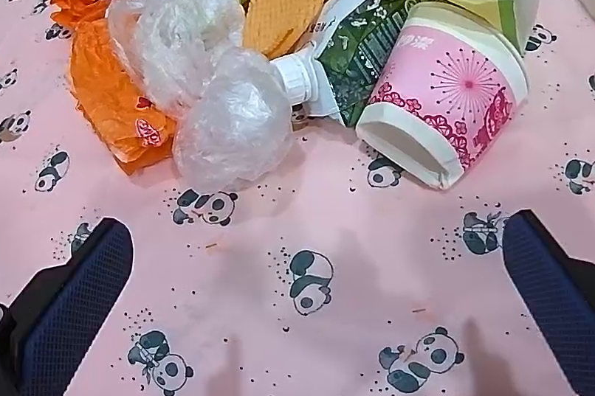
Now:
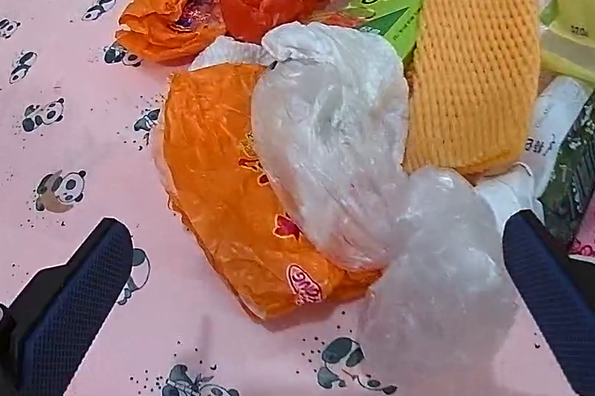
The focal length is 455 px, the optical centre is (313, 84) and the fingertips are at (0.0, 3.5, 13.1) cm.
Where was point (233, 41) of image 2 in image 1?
[123, 0]
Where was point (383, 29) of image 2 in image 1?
out of view
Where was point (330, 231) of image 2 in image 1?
[168, 99]
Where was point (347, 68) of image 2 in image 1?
out of view
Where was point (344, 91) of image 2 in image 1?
[178, 7]
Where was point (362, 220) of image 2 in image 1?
[188, 87]
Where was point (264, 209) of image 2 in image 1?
[131, 94]
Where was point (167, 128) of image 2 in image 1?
[74, 57]
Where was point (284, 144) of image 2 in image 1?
[135, 44]
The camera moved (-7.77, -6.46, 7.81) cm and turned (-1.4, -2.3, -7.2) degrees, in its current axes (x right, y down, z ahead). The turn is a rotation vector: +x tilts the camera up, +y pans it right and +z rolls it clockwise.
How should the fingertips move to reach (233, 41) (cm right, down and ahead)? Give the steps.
In image 1: (123, 0)
Lens distortion: too large to triangulate
Depth by eye ≈ 24.6 cm
Right of the camera = (x - centre x) × depth / focal length = (233 - 313) × 24.6 / 455 = -4.3 cm
Down from the camera = (y - centre y) × depth / focal length = (41 - 84) × 24.6 / 455 = -2.3 cm
From the fingertips = (right, down, depth) - fingertips = (-4.3, -2.3, 24.6) - (0.0, 3.5, 13.1) = (-4.3, -5.8, 11.5) cm
Is that point where the fingertips would close? no
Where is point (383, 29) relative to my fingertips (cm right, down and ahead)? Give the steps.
In image 1: out of view, so can't triangulate
Depth by eye ≈ 24.3 cm
Right of the camera = (x - centre x) × depth / focal length = (383 - 313) × 24.3 / 455 = 3.7 cm
Down from the camera = (y - centre y) × depth / focal length = (29 - 84) × 24.3 / 455 = -2.9 cm
From the fingertips = (right, down, depth) - fingertips = (3.7, -2.9, 24.3) - (0.0, 3.5, 13.1) = (3.7, -6.4, 11.2) cm
Is that point where the fingertips would close? no
